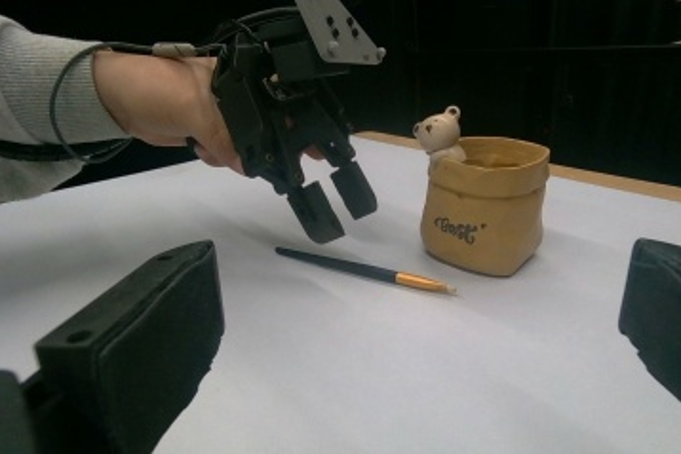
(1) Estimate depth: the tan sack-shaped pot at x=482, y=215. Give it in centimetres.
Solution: 25.8
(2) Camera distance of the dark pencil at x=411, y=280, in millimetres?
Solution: 269
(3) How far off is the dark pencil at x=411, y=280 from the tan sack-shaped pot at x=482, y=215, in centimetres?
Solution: 6.1
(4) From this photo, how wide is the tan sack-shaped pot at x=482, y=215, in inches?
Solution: 3.0
